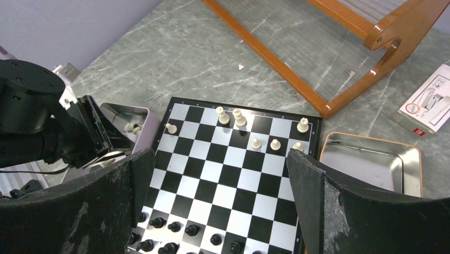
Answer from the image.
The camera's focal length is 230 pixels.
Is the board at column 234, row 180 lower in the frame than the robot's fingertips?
Yes.
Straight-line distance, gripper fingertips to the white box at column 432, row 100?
35.5 cm.
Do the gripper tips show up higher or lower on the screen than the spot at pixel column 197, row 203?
Higher.
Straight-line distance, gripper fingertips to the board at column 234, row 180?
22.4 cm.
